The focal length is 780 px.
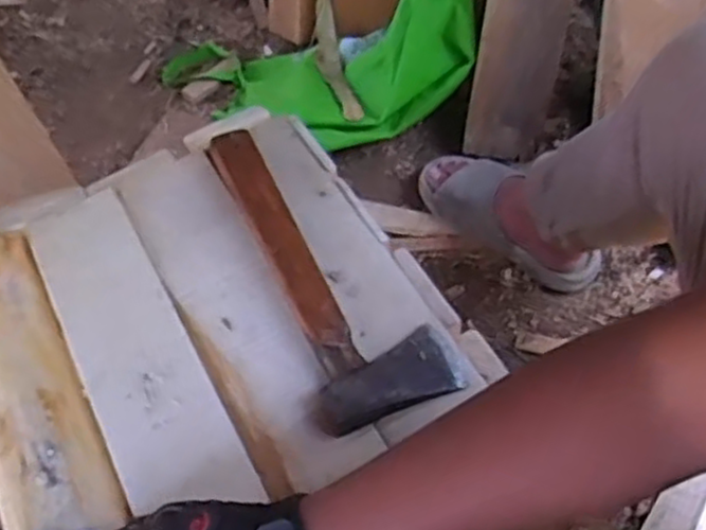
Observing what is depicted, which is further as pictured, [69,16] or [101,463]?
[69,16]

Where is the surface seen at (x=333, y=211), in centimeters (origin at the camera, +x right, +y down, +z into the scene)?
(-1.7, -4.8, 70.6)

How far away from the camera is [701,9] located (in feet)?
3.352

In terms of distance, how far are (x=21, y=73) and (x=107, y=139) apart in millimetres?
274

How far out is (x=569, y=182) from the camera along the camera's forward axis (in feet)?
2.878

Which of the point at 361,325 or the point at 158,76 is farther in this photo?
the point at 158,76

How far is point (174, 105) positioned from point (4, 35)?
1.507 ft

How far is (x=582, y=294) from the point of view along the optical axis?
3.464ft

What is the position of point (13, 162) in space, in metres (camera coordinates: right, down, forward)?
(-0.385, -0.116, 0.890)

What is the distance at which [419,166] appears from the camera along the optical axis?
47.88 inches

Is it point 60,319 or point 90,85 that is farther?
point 90,85

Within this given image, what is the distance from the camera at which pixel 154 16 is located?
1.553 m

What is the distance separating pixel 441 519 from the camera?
0.457 meters

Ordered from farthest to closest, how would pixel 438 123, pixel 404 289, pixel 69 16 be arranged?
1. pixel 69 16
2. pixel 438 123
3. pixel 404 289

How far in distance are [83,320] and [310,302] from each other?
0.191 m

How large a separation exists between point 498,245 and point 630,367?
701 millimetres

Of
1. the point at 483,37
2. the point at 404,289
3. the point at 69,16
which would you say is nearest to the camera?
the point at 404,289

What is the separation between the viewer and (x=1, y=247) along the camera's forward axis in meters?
0.711

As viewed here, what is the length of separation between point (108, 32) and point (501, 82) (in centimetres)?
77.6

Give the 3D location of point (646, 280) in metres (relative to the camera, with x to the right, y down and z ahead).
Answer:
(0.398, 0.021, 1.058)

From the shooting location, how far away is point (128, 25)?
156.5 cm

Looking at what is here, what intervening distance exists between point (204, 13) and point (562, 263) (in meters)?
0.886

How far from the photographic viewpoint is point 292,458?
566mm
